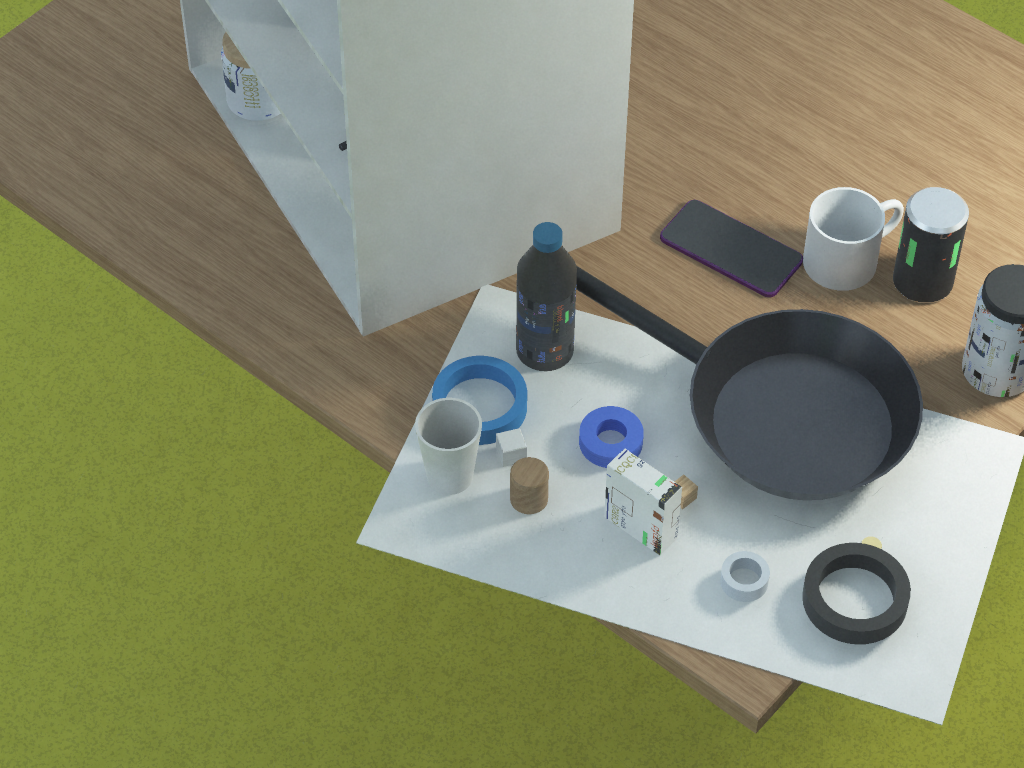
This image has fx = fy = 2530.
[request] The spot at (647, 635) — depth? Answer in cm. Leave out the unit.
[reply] 248
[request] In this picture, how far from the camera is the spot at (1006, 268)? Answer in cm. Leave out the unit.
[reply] 260
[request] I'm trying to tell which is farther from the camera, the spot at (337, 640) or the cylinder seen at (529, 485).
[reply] spot at (337, 640)
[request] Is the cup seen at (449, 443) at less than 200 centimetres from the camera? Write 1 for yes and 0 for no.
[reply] 0
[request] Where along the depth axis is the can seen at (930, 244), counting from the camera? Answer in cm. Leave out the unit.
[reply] 266
